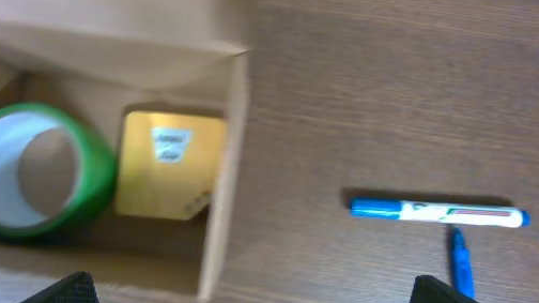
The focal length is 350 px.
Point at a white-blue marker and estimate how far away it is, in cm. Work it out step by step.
Position in the image: (378, 208)
Edges: (351, 207), (529, 218)
Apparent span = sqrt((529 - 351)**2 + (218 - 207)**2) = 178 px
True span ~ 14.1 cm
Distance from the camera = focal length * true span / apparent span = 350 * 14.1 / 178 = 27.7 cm
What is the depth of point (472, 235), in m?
0.281
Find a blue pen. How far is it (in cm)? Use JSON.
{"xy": [463, 279], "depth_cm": 27.0}
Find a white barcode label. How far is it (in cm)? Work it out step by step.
Position in the image: (170, 138)
Edges: (154, 145), (187, 145)
Apparent span = 187 - 154 = 33 px
True span ~ 2.6 cm
Distance from the camera = focal length * true span / apparent span = 350 * 2.6 / 33 = 27.6 cm
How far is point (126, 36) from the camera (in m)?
0.185
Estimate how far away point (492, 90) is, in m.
0.291
